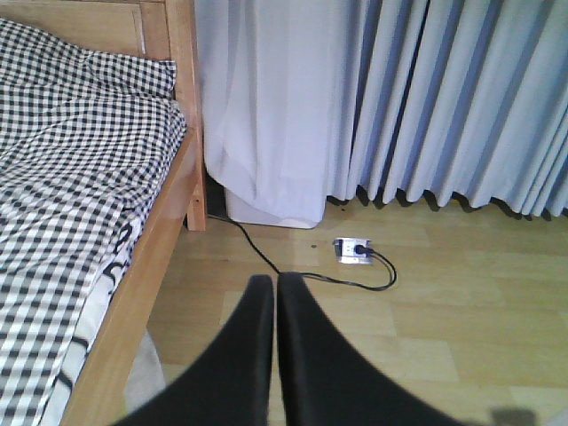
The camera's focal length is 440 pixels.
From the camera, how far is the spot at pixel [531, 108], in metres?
1.462 m
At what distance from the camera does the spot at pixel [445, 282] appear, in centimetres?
141.8 cm
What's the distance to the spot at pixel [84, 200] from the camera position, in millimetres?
728 mm
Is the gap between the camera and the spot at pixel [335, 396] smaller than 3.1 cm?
no
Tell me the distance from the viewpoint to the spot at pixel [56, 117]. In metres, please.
1.017 m
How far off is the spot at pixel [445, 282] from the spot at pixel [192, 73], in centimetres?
101.0 cm
